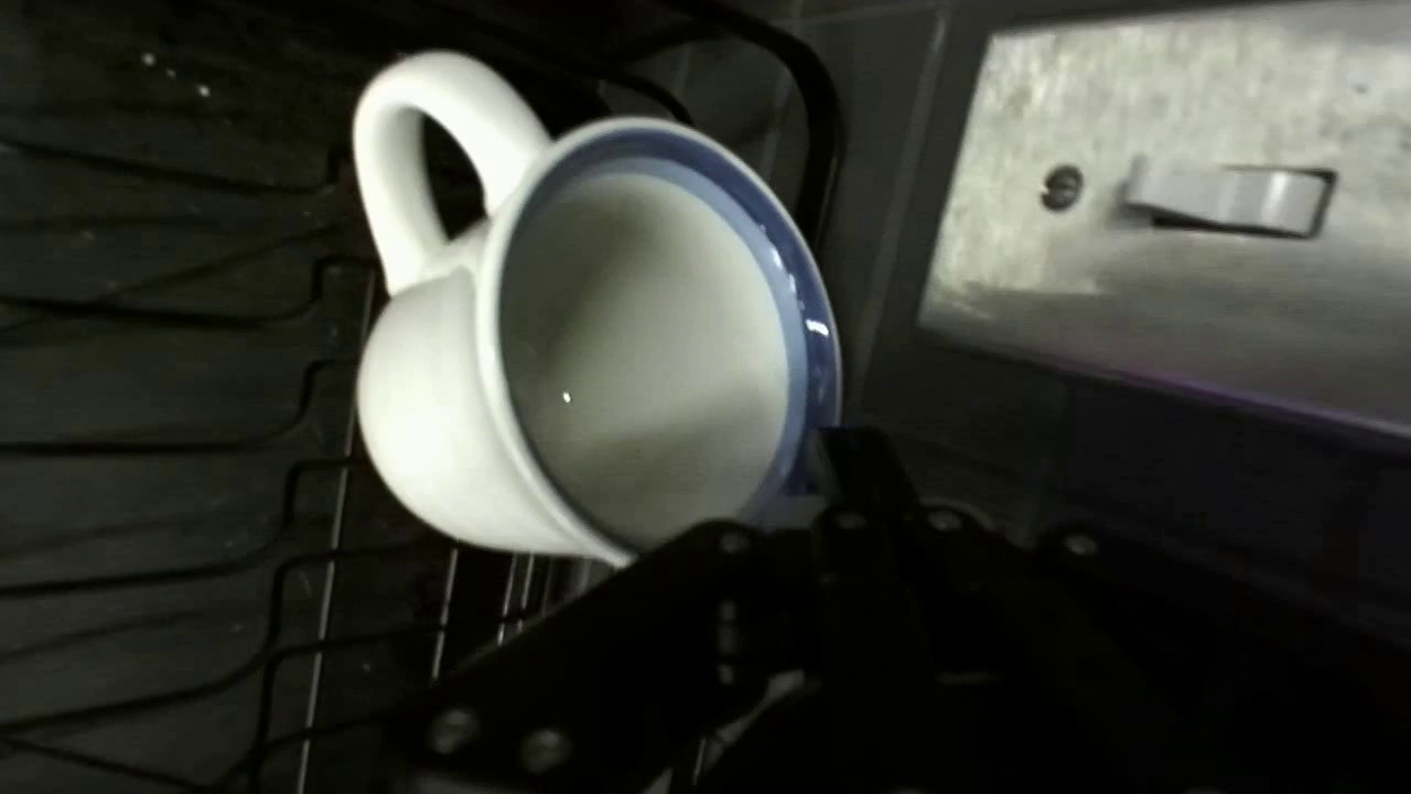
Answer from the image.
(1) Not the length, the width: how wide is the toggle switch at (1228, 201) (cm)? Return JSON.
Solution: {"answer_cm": 1.1}
